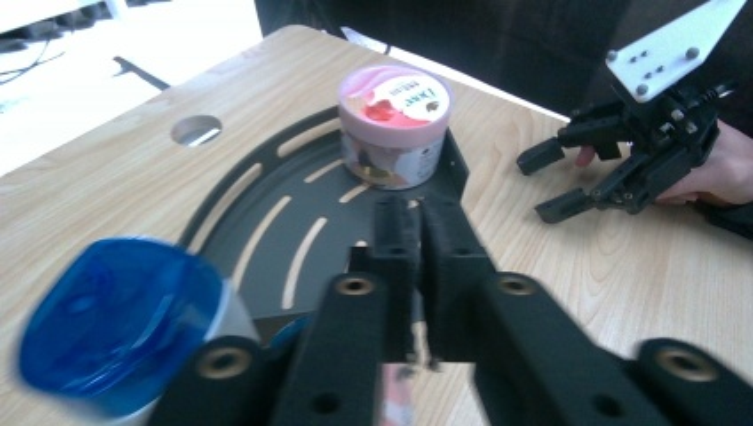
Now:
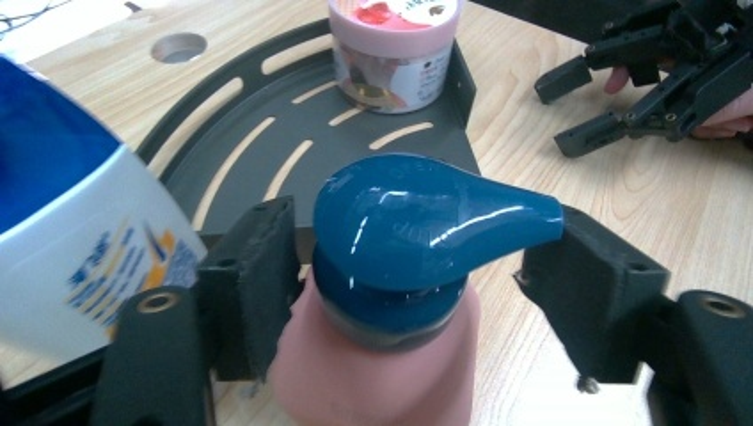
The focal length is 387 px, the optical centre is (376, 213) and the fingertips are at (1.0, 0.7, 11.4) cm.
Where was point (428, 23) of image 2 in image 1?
[426, 119]
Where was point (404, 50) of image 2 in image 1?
[406, 142]
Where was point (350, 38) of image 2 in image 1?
[360, 132]
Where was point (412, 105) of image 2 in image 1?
[412, 182]
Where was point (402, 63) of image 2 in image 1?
[404, 151]
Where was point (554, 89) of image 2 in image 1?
[534, 164]
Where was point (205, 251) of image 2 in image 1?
[258, 334]
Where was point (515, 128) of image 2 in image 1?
[503, 199]
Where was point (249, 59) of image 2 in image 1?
[267, 147]
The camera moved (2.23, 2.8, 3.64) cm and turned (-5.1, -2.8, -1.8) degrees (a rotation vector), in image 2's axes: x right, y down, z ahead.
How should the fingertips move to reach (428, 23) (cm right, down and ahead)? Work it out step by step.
Match in image 1: (426, 119)
Lens distortion: small
Corrected for the turn = (426, 119) rotated by (5.1, 2.8, 1.8) degrees = (451, 83)
Disparity in y = 83 - 23 = 60 px
Pixels from centre = 83 - 213 = -130 px
Depth = (focal length × move down - pixels from centre × move ahead) / disparity = (387 × 2.8 - (-130) × 3.64) / 60 = (1083.6 - (-473.2)) / 60 = 1556.8 / 60 = 25.9 cm
Right of the camera = (x - centre x) × depth / focal length = (428 - 376) × 25.9 / 387 = 3.5 cm
Down from the camera = (y - centre y) × depth / focal length = (23 - 213) × 25.9 / 387 = -12.7 cm
Offset = (right, down, depth) - fingertips = (3.5, -12.7, 25.9) - (1.0, 0.7, 11.4) = (2.5, -13.4, 14.5) cm
Between the fingers? no
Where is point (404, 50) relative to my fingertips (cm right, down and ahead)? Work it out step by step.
Match in image 1: (406, 142)
Lens distortion: small
Corrected for the turn = (406, 142) rotated by (5.1, 2.8, 1.8) degrees = (429, 107)
Disparity in y = 107 - 50 = 57 px
Pixels from centre = 107 - 213 = -106 px
Depth = (focal length × move down - pixels from centre × move ahead) / disparity = (387 × 2.8 - (-106) × 3.64) / 57 = (1083.6 - (-385.84)) / 57 = 1469.44 / 57 = 25.8 cm
Right of the camera = (x - centre x) × depth / focal length = (404 - 376) × 25.8 / 387 = 1.9 cm
Down from the camera = (y - centre y) × depth / focal length = (50 - 213) × 25.8 / 387 = -10.9 cm
Offset = (right, down, depth) - fingertips = (1.9, -10.9, 25.8) - (1.0, 0.7, 11.4) = (0.9, -11.6, 14.4) cm
Between the fingers? no
